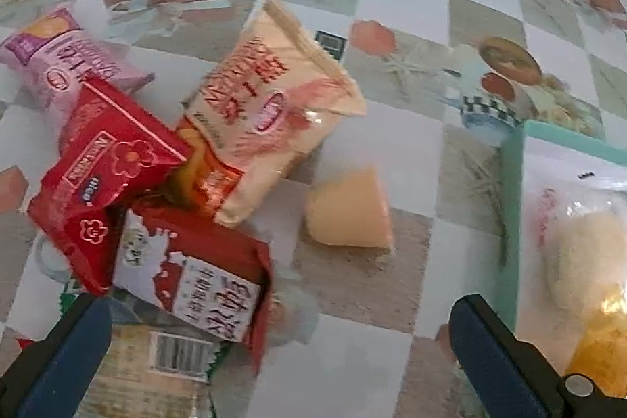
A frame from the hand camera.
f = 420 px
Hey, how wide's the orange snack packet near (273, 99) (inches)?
~2.1 in
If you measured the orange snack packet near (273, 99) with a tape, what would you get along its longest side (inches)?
~3.5 in
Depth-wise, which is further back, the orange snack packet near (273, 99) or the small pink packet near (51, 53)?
the small pink packet
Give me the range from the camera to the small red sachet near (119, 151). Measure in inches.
~6.6 in
